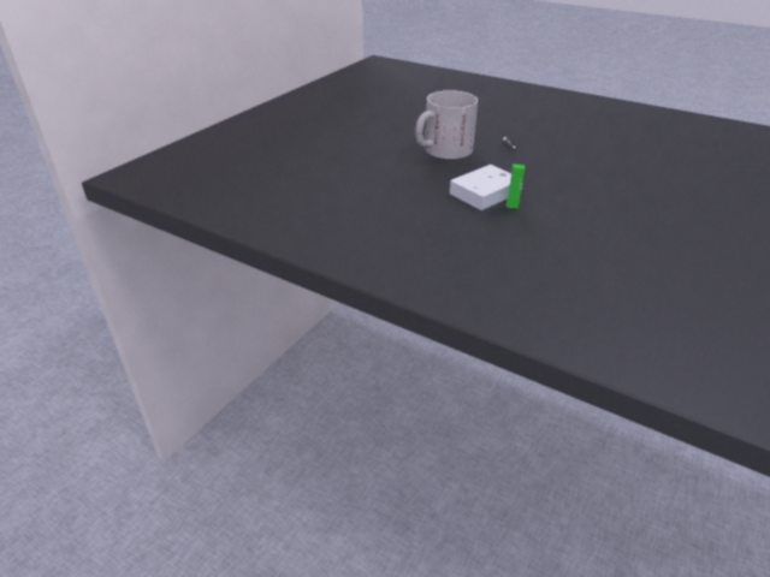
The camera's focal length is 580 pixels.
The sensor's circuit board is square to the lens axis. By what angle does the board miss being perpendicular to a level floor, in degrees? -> 37°
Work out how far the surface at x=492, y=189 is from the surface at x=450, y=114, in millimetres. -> 148 mm
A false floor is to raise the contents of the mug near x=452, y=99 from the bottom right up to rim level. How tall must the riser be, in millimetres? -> 72 mm
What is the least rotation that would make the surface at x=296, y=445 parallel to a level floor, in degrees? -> 0°
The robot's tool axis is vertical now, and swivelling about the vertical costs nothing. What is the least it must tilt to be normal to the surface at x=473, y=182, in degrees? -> 0°
